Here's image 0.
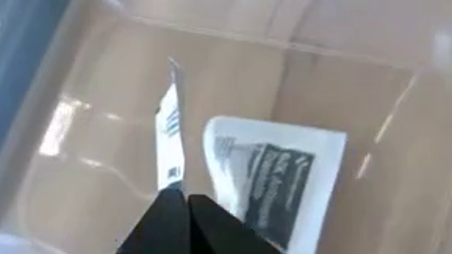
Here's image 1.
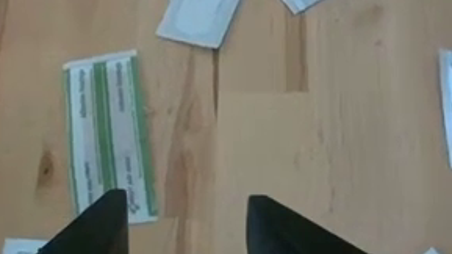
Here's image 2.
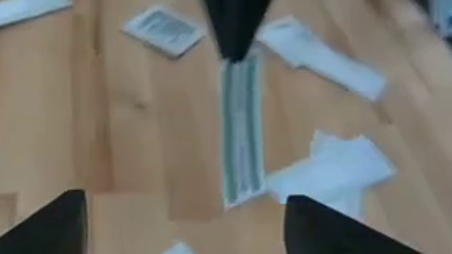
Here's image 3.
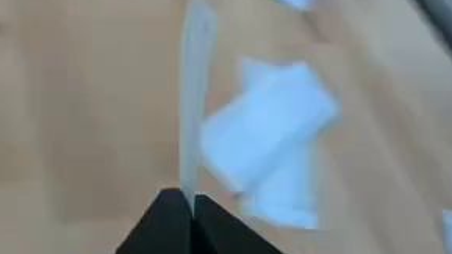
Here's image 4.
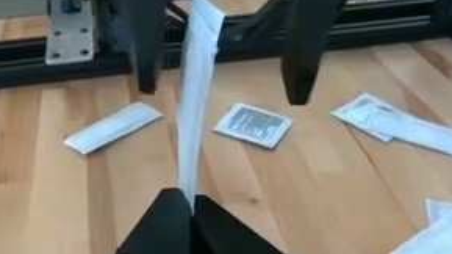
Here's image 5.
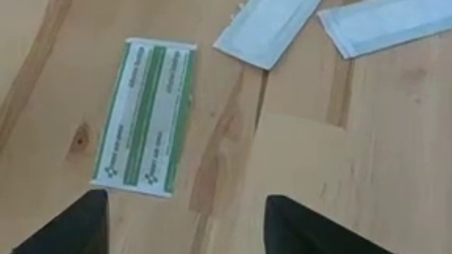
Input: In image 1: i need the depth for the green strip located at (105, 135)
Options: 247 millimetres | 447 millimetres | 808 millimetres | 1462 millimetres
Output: 247 millimetres
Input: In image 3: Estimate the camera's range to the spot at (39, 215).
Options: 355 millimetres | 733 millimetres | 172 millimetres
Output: 172 millimetres
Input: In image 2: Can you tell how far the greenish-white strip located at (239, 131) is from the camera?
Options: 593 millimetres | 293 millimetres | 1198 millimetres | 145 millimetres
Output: 293 millimetres
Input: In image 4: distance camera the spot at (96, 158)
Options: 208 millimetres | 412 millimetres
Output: 412 millimetres
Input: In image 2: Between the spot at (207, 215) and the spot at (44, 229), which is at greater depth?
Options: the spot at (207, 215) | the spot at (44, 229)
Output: the spot at (207, 215)
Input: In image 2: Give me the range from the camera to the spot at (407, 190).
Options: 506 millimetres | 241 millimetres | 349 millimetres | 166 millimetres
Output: 349 millimetres
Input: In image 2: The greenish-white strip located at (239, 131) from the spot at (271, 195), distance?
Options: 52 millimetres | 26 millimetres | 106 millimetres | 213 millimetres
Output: 52 millimetres
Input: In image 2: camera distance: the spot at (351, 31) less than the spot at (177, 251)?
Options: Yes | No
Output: No
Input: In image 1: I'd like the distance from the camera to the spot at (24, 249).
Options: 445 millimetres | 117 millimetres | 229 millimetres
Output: 229 millimetres
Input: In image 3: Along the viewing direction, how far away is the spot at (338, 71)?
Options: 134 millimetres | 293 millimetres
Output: 293 millimetres
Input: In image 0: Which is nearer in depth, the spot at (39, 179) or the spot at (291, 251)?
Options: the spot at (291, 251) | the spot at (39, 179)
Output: the spot at (291, 251)
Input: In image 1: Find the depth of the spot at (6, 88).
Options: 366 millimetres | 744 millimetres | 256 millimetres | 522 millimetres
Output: 256 millimetres
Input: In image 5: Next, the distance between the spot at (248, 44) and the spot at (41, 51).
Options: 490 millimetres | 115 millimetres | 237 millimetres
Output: 115 millimetres
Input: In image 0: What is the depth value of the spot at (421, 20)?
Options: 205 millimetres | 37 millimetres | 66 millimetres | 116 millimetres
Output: 205 millimetres
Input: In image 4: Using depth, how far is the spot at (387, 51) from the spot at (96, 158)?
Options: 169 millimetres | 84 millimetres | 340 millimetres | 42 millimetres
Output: 340 millimetres
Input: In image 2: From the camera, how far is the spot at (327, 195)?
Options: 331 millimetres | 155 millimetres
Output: 331 millimetres
